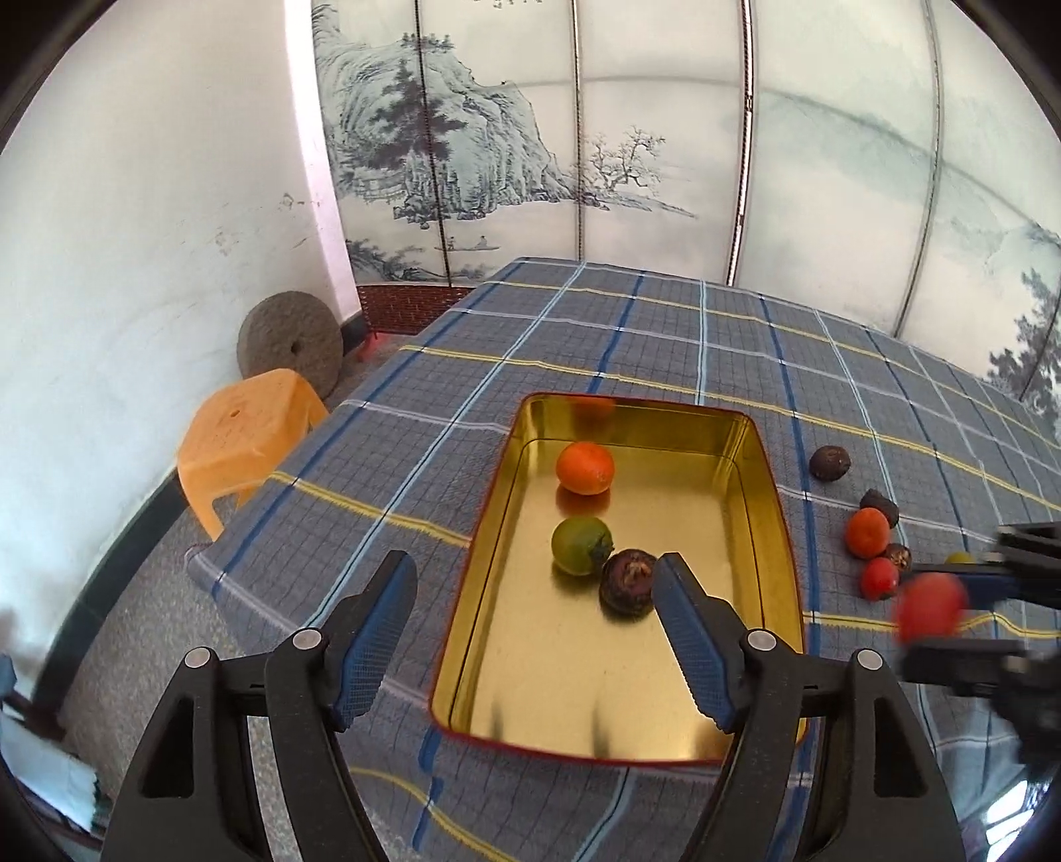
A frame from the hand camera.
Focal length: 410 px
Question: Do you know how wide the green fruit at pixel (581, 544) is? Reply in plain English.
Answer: The estimated width of the green fruit at pixel (581, 544) is 4 cm.

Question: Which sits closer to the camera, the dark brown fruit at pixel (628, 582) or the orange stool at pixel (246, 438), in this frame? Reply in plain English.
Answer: Of the orange stool at pixel (246, 438) and the dark brown fruit at pixel (628, 582), the one nearer the lens is the dark brown fruit.

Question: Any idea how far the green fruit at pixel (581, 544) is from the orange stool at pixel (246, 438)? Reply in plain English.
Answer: A straight line from the green fruit at pixel (581, 544) to the orange stool at pixel (246, 438) would be 68 cm long.

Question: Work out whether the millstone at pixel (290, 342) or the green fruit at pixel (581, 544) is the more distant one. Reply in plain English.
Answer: Measured from the camera, the farther of the millstone at pixel (290, 342) and the green fruit at pixel (581, 544) is the millstone.

